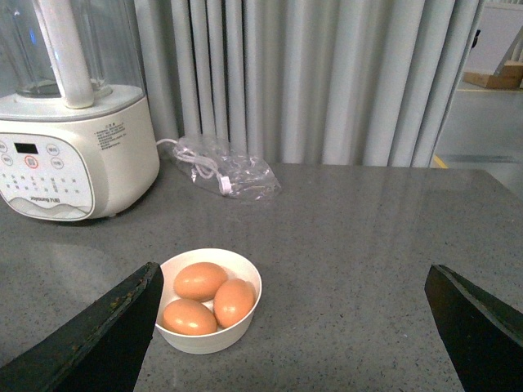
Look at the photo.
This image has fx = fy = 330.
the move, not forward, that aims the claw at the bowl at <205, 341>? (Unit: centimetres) 5.9 centimeters to the left; 18.7 centimeters down
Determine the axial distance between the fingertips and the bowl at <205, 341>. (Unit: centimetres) 11.3 centimeters
